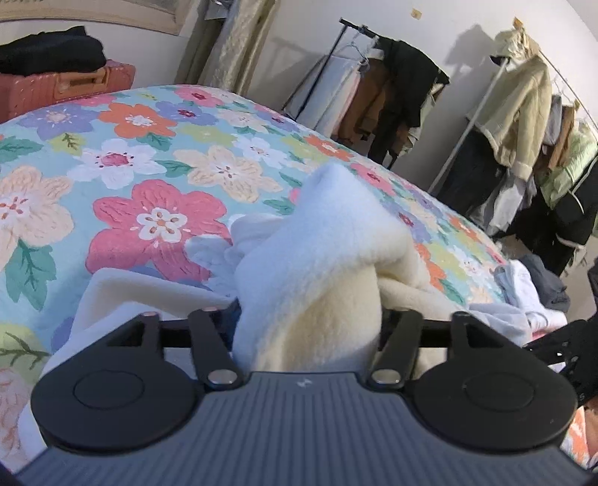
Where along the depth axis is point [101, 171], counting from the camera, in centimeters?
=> 28.2 cm
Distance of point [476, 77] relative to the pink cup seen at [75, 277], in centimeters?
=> This image doesn't seem to have a pink cup in it.
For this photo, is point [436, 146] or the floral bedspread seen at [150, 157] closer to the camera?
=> The floral bedspread seen at [150, 157]
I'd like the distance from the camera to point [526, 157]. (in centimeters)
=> 99.4 cm
